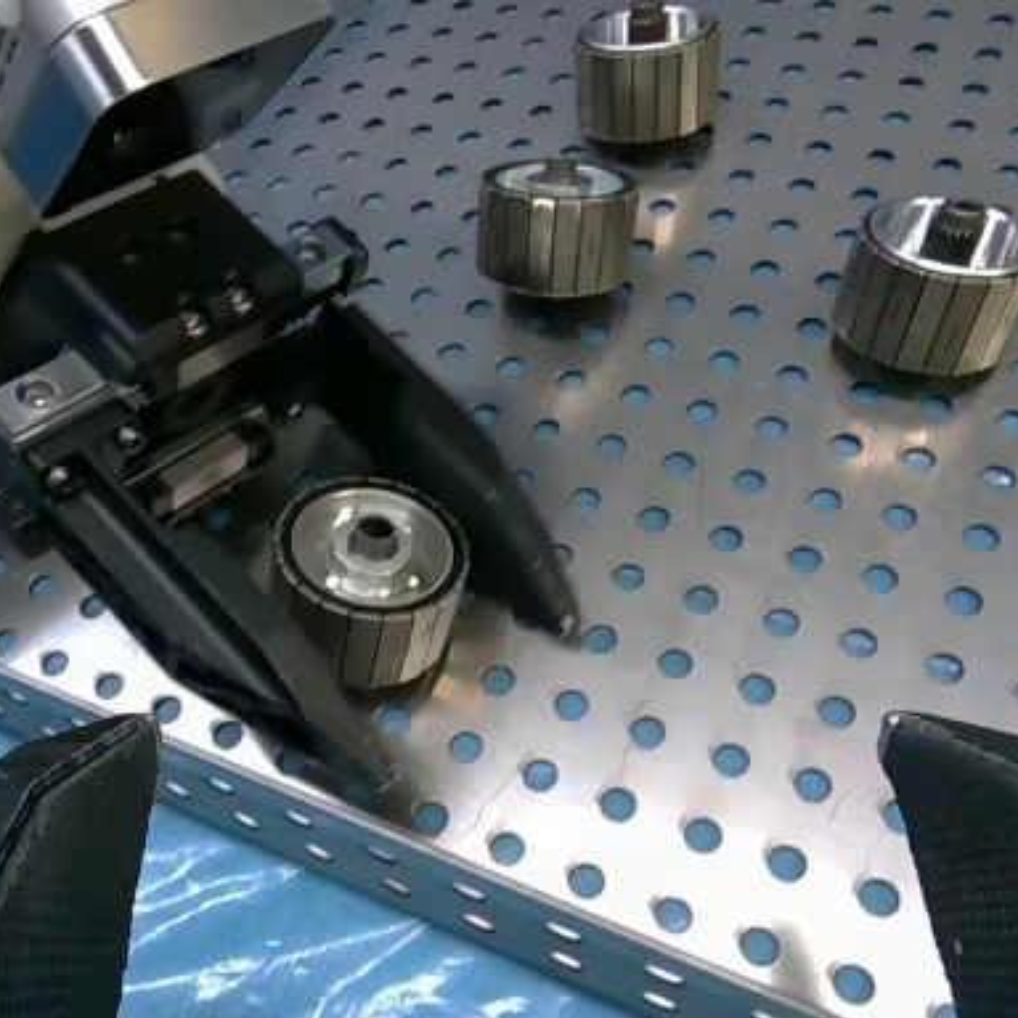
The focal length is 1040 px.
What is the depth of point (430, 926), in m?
0.191
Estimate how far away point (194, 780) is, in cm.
18.9
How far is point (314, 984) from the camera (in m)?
0.190
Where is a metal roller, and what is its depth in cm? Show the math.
Location: (937, 279)
Endpoints: (909, 371), (966, 200)
Apparent size = sqrt((966 - 909)^2 + (371 - 200)^2) = 180 px
True size: about 3.3 cm
Distance from the camera = focal length * true size / apparent size = 1040 * 3.3 / 180 = 19.1 cm
